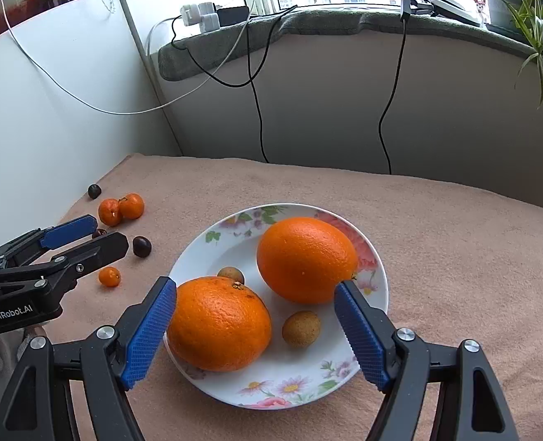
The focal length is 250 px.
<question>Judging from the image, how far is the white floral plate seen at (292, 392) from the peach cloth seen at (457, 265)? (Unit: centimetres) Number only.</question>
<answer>18.4</answer>
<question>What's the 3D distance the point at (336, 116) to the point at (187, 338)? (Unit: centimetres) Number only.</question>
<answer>38.7</answer>
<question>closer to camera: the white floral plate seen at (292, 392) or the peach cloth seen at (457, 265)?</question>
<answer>white floral plate</answer>
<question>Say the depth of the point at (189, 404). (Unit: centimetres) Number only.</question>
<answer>15.1</answer>
